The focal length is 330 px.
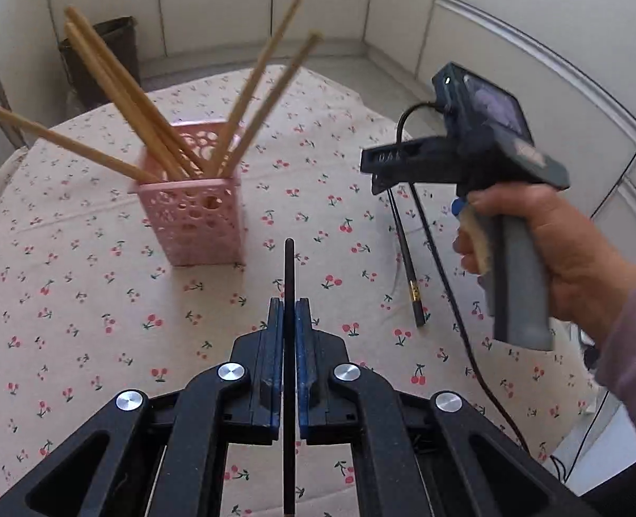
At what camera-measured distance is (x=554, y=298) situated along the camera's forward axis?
6.02 inches

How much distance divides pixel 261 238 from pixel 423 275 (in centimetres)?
15.3

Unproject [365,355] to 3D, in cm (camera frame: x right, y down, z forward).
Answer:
(3.7, 7.5, 24.0)

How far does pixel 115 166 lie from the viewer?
161mm

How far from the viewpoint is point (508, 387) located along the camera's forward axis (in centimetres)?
22.9

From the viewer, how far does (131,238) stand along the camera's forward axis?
0.28m

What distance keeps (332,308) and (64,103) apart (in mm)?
1126

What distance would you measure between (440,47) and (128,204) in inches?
37.88

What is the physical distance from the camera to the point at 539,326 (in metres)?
0.14

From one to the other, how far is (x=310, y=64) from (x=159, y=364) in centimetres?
125.5

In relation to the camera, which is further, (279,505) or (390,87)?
(390,87)

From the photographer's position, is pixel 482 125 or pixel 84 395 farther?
pixel 84 395

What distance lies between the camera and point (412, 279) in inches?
11.01

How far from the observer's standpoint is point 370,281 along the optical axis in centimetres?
27.9

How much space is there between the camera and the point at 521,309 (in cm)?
15.1

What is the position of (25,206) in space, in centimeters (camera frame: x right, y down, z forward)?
(-36.5, -5.5, 27.8)

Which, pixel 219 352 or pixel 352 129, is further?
pixel 352 129

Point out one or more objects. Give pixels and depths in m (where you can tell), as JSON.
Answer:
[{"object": "black chopstick", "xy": [289, 270]}, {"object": "cherry-print worktop", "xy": [81, 307], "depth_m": 0.227}, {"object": "pink holder", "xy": [192, 207], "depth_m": 0.207}]
